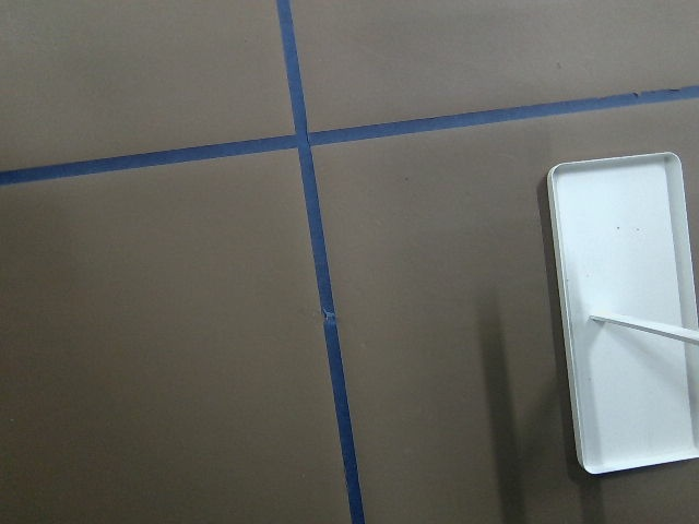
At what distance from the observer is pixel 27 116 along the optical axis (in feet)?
1.22

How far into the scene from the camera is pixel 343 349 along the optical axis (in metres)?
0.39

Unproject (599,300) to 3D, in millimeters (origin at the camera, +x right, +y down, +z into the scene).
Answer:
(196, 28, 399)

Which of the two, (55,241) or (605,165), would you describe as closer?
(55,241)

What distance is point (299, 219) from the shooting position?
38.5 cm

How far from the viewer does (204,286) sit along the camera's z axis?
380 millimetres

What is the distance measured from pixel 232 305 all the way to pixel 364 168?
0.472 ft

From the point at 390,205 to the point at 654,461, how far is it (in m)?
0.29

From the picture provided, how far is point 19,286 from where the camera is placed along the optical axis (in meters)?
0.37

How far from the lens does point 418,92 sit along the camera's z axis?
1.281 feet

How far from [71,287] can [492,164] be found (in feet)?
1.08

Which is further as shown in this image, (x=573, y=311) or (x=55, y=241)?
(x=573, y=311)

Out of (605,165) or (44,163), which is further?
(605,165)

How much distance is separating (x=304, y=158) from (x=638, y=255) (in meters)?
0.27

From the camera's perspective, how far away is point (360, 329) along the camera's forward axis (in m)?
0.39

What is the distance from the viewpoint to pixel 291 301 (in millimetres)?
385

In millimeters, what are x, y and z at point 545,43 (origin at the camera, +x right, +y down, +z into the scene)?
(153, -174, 397)

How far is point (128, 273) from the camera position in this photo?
37.7cm

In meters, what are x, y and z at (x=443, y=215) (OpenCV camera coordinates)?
(0.073, -0.038, 0.392)

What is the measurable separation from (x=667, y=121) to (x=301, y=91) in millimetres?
291

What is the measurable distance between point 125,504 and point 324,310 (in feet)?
0.68
